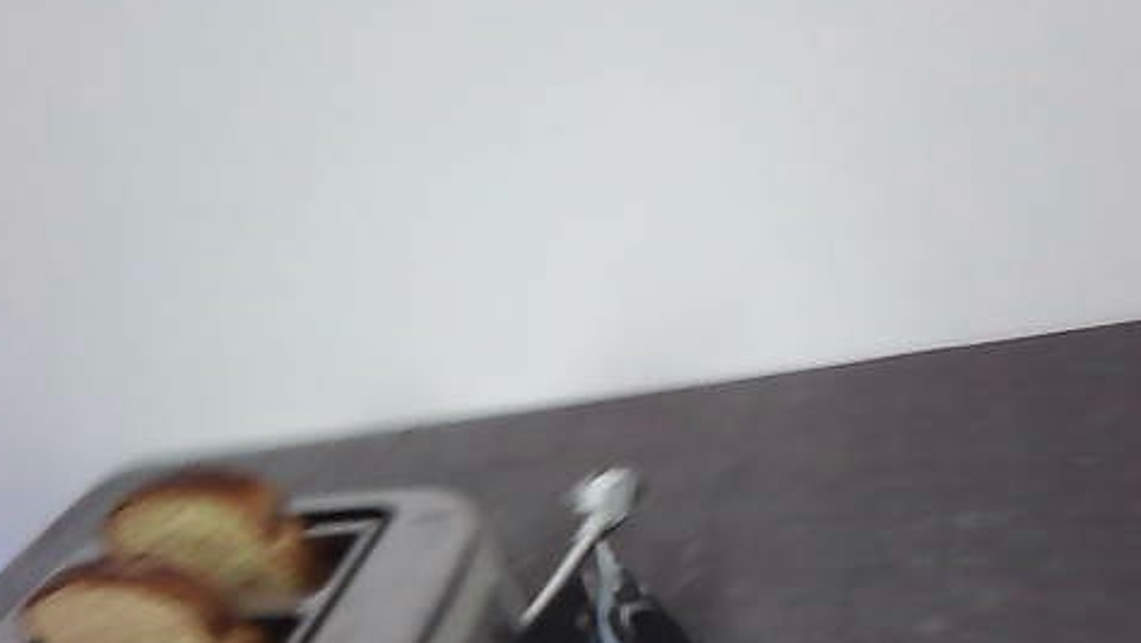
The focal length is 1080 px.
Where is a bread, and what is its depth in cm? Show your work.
Pixel: (128, 624)
Opposite edges: (22, 618), (264, 637)
Size in pixels = √((264 − 22)² + (637 − 618)²) = 243 px
True size ≈ 10.7 cm
Depth = focal length × true size ÷ size in pixels = 1080 × 10.7 ÷ 243 = 47.6 cm
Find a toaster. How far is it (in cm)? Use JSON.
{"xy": [410, 610], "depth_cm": 43.1}
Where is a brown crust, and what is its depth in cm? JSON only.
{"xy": [155, 576], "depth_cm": 44.4}
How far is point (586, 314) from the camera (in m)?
0.89
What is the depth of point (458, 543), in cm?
46.3
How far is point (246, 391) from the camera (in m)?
1.04
